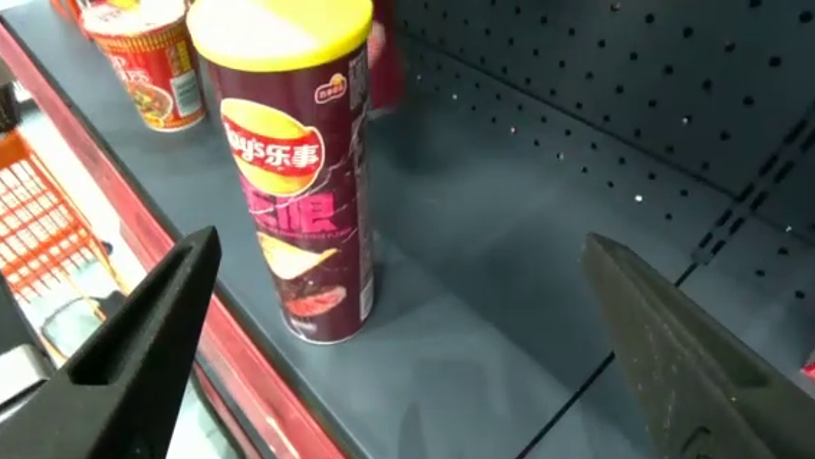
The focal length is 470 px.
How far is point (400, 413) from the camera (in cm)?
29.0
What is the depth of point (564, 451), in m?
0.273
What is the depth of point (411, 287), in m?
0.348
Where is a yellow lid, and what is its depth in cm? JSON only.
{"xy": [255, 35], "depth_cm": 16.8}
